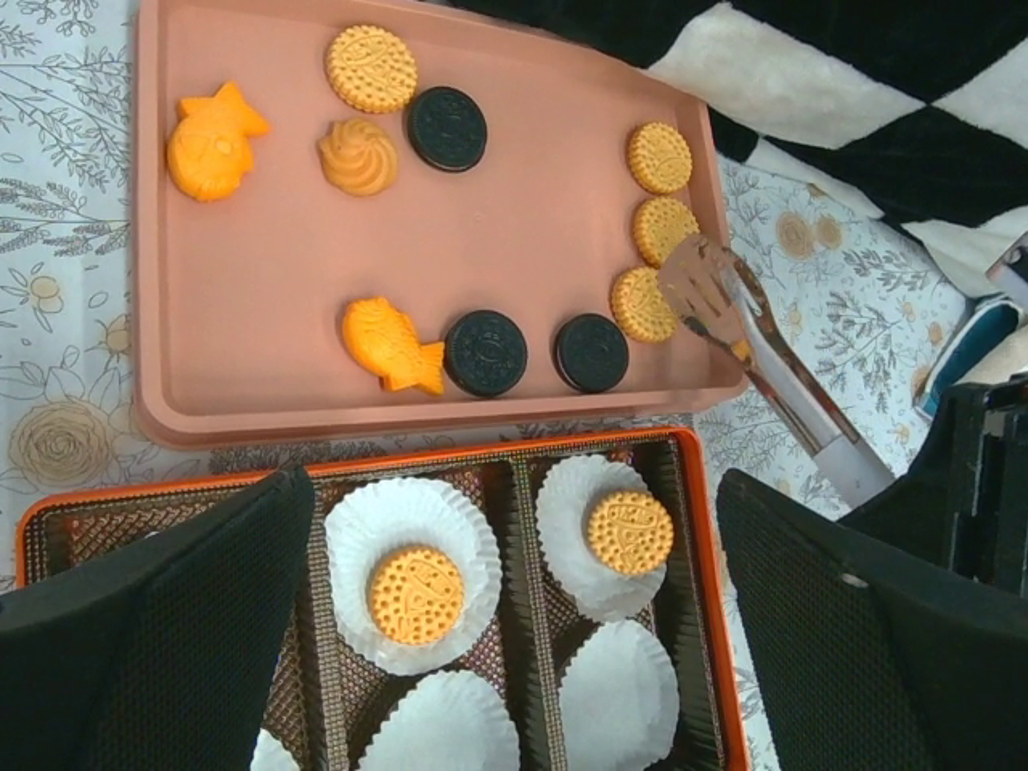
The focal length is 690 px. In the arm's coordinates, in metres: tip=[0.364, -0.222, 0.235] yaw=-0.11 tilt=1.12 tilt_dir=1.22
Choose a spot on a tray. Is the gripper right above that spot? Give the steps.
Tray: at (501, 236)
Spot straight below the gripper: (321, 506)
Offset right in the image ~ 0.091 m
Offset up in the image ~ 0.155 m
Image right, in the arm's axes = (cos(yaw), sin(yaw)) = (cos(-0.11), sin(-0.11)) = (0.994, -0.110)
Image up, in the arm's axes = (-sin(yaw), cos(yaw)) = (0.110, 0.994)
Move = offset right * image right + offset up * image up = 0.091 * (0.994, -0.110) + 0.155 * (0.110, 0.994) = (0.108, 0.144) m
Target = tip + move = (0.364, -0.222) + (0.108, 0.144) = (0.472, -0.078) m
Distance to move = sqrt(0.108**2 + 0.144**2) = 0.180 m
Lined up (within 0.02 m)? 0.180 >= 0.02, so no
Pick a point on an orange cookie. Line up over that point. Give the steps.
Orange cookie: at (416, 595)
Spot straight below the gripper: (321, 506)
Offset right in the image ~ 0.048 m
Offset up in the image ~ -0.044 m
Image right, in the arm's axes = (cos(yaw), sin(yaw)) = (cos(-0.11), sin(-0.11)) = (0.994, -0.110)
Image up, in the arm's axes = (-sin(yaw), cos(yaw)) = (0.110, 0.994)
Move = offset right * image right + offset up * image up = 0.048 * (0.994, -0.110) + (-0.044) * (0.110, 0.994) = (0.043, -0.049) m
Target = tip + move = (0.364, -0.222) + (0.043, -0.049) = (0.407, -0.271) m
Distance to move = sqrt(0.043**2 + (-0.049)**2) = 0.065 m
Lined up to begin with (within 0.02 m)? 0.065 >= 0.02, so no
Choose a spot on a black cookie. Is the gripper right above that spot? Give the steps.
Black cookie: at (445, 121)
Spot straight below the gripper: (321, 506)
Offset right in the image ~ 0.049 m
Offset up in the image ~ 0.210 m
Image right, in the arm's axes = (cos(yaw), sin(yaw)) = (cos(-0.11), sin(-0.11)) = (0.994, -0.110)
Image up, in the arm's axes = (-sin(yaw), cos(yaw)) = (0.110, 0.994)
Move = offset right * image right + offset up * image up = 0.049 * (0.994, -0.110) + 0.210 * (0.110, 0.994) = (0.072, 0.203) m
Target = tip + move = (0.364, -0.222) + (0.072, 0.203) = (0.436, -0.019) m
Distance to move = sqrt(0.072**2 + 0.203**2) = 0.215 m
Lined up (within 0.02 m)? 0.215 >= 0.02, so no
